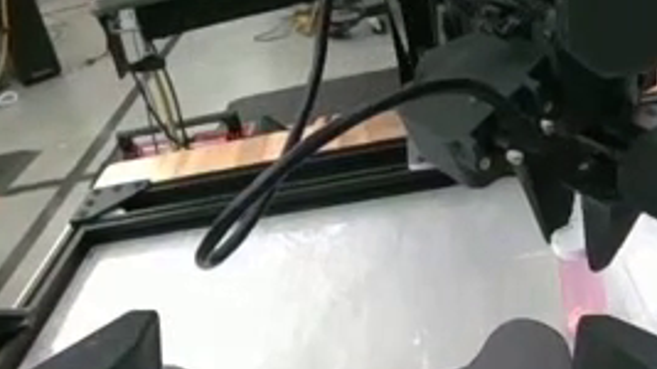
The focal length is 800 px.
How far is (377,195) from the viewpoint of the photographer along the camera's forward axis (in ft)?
2.099

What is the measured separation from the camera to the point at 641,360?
0.090 meters

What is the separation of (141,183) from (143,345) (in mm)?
665

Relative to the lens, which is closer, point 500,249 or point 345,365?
point 345,365

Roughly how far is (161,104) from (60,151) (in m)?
2.232

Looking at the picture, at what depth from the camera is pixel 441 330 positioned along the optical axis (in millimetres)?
477

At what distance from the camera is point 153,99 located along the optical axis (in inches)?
51.93

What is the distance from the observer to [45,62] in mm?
4156

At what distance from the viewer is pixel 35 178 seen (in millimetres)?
3119

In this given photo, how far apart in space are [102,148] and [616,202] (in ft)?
10.115

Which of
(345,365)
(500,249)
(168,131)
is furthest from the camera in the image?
(168,131)

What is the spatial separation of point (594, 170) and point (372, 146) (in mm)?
355

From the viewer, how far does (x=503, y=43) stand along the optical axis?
13.74 inches

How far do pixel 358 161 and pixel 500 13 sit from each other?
1.120ft

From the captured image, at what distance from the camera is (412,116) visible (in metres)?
0.351

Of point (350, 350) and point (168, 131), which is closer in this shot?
point (350, 350)

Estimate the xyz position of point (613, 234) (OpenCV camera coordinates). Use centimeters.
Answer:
(13.7, 2.5, 38.8)

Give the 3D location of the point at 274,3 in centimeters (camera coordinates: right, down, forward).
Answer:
(-6.2, -20.4, 90.5)

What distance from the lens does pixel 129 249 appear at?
65.5cm

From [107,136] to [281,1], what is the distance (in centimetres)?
259.8

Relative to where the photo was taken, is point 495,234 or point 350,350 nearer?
point 350,350

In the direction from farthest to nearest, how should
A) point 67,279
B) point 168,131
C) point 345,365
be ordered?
point 168,131 > point 67,279 > point 345,365

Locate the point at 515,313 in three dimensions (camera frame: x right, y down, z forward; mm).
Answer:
(111, 77, 476)
